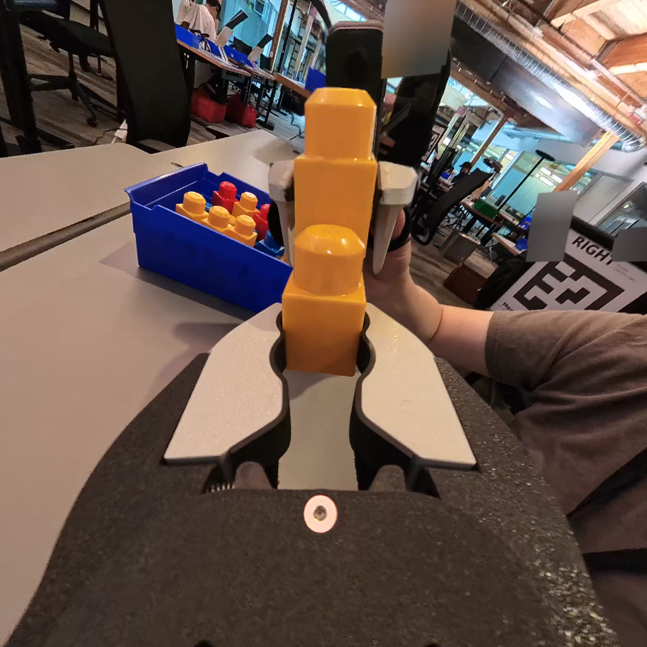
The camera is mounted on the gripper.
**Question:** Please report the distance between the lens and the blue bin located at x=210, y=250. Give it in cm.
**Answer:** Approximately 33.3 cm

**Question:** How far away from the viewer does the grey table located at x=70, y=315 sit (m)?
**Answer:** Approximately 0.277 m

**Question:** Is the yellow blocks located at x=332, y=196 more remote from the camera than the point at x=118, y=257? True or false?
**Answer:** False

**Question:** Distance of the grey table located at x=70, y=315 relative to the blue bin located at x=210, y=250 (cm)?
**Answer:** Approximately 15.5 cm

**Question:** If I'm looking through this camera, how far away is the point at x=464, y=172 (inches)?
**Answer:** Approximately 195.0 in

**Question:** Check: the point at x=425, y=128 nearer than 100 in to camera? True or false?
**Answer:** True

